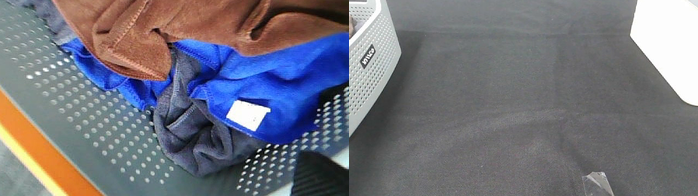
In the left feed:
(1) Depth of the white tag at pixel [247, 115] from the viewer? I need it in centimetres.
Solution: 32.2 centimetres
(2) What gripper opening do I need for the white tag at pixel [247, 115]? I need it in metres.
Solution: 0.026 metres
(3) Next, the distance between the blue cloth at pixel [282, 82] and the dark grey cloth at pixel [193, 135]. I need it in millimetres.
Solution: 101 millimetres
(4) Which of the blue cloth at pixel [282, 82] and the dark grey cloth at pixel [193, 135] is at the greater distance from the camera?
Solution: the dark grey cloth
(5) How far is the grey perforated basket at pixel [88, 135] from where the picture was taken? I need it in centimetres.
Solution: 32.4 centimetres
